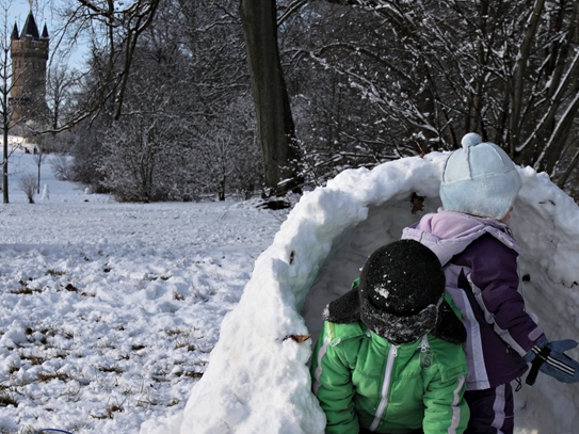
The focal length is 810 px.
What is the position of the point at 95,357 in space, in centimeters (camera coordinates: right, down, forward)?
(-125, 91, 538)

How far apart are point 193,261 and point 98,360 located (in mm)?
3377

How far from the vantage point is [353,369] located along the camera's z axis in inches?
109

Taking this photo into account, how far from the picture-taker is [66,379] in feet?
16.0

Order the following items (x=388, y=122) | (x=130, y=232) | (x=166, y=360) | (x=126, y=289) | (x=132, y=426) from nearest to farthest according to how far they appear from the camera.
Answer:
(x=132, y=426) < (x=166, y=360) < (x=126, y=289) < (x=388, y=122) < (x=130, y=232)

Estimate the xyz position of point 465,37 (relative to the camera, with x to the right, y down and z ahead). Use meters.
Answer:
(1.65, -1.68, 7.60)

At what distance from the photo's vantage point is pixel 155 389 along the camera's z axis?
473 centimetres

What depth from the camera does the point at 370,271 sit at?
8.45 feet

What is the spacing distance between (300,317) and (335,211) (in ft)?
1.46

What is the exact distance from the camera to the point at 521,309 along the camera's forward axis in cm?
284

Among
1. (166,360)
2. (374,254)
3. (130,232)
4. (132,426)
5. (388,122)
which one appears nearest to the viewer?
(374,254)

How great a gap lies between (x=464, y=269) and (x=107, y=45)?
38.3ft

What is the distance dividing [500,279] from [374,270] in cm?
60

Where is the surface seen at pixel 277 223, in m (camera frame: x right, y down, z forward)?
(-0.17, 0.10, 12.29)

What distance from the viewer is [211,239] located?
1061 cm

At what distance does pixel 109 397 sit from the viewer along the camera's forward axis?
179 inches

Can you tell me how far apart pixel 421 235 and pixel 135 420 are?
192cm

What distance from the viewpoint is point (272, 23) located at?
1244cm

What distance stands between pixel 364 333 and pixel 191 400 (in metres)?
0.77

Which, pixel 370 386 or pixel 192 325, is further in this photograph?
pixel 192 325

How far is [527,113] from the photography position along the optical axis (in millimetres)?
7382

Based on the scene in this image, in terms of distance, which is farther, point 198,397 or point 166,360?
point 166,360

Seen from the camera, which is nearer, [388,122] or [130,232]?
[388,122]
